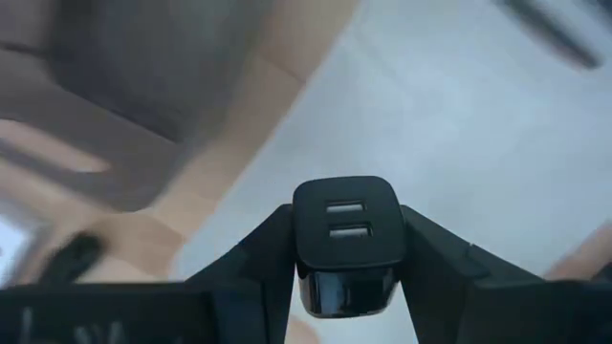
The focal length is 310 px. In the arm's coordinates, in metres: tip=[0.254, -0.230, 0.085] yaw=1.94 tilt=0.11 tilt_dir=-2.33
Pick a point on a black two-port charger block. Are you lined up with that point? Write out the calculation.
Black two-port charger block: pixel (345, 243)
Where the gripper would land: (335, 225)
Offset right in the image: about 0.002 m
Offset up in the image: about 0.007 m, ignoring height (the point only appears below the landing spot because of the viewpoint)
Image right, in the arm's axes = (cos(yaw), sin(yaw)) = (cos(1.94), sin(1.94)) = (-0.361, 0.933)
Image up, in the arm's axes = (-sin(yaw), cos(yaw)) = (-0.933, -0.361)
Move = offset right * image right + offset up * image up = 0.002 * (-0.361, 0.933) + 0.007 * (-0.933, -0.361) = (-0.007, -0.001) m
Target = tip + move = (0.254, -0.230) + (-0.007, -0.001) = (0.247, -0.231) m
Distance to move = sqrt((-0.007)^2 + (-0.001)^2) = 0.007 m
Lined up (within 0.02 m)? 0.007 < 0.02, so yes
